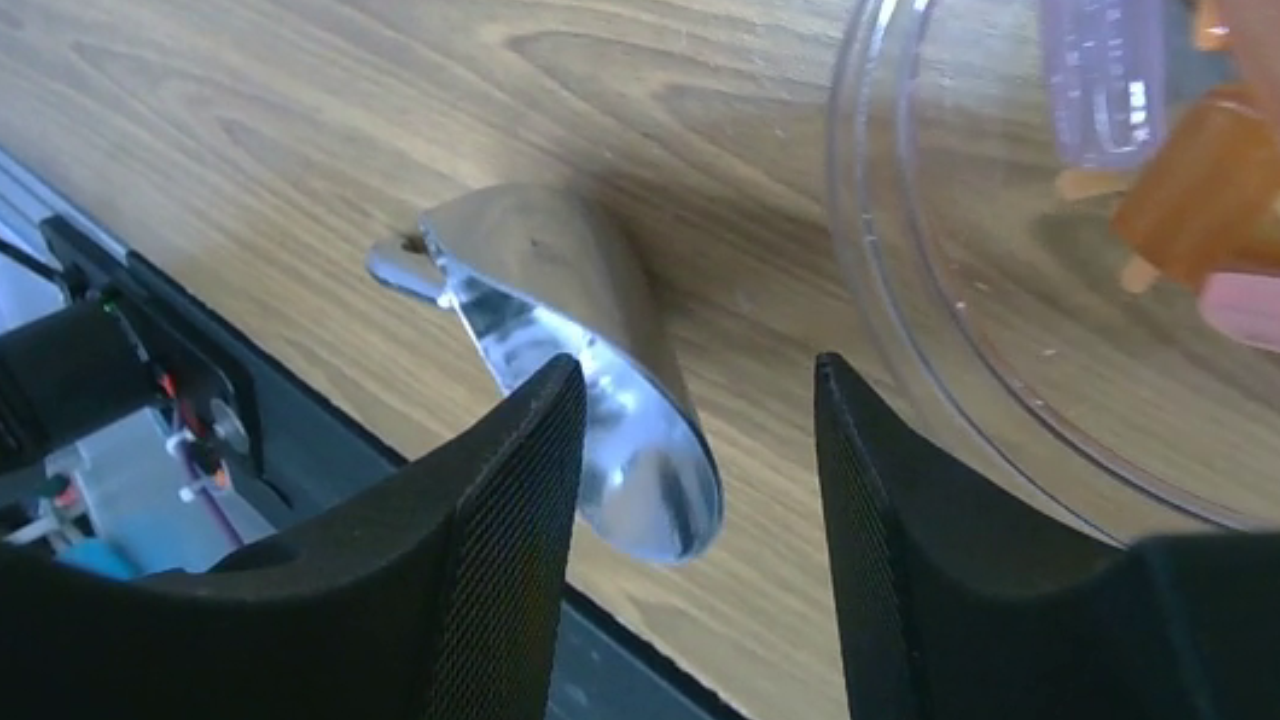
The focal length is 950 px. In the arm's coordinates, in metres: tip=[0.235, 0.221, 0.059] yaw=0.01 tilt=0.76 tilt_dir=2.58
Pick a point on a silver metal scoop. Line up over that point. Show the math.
Silver metal scoop: at (537, 269)
Where the gripper would land: (694, 374)
Gap right in the picture ≈ -0.038 m
Gap up in the picture ≈ 0.005 m
Picture right, in the arm's axes = (cos(yaw), sin(yaw)) = (cos(0.01), sin(0.01)) = (1.000, 0.010)
Picture up, in the arm's axes = (-sin(yaw), cos(yaw)) = (-0.010, 1.000)
Move = gap right × picture right + gap up × picture up = -0.038 × (1.000, 0.010) + 0.005 × (-0.010, 1.000) = (-0.038, 0.005) m
New position = tip + move = (0.235, 0.221) + (-0.038, 0.005) = (0.197, 0.226) m
Length of the move = √((-0.038)² + 0.005²) = 0.038 m
Lined up before the move (within 0.02 m)? 0.038 ≥ 0.02, so no
